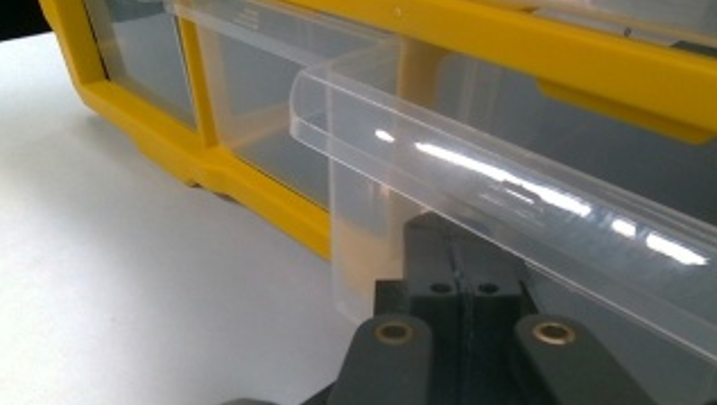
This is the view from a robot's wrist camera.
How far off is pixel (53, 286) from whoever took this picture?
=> 20.8 cm
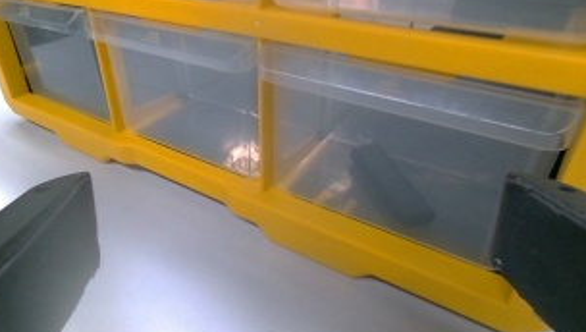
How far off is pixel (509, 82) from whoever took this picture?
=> 13.8 cm
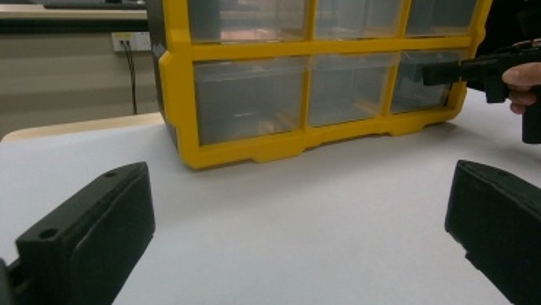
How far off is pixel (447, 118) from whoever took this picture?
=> 44.4 cm
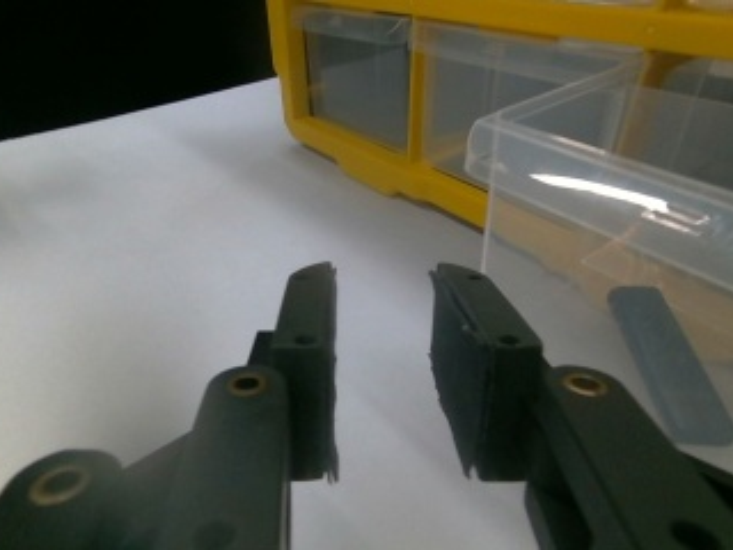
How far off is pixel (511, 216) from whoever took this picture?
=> 15.2 cm
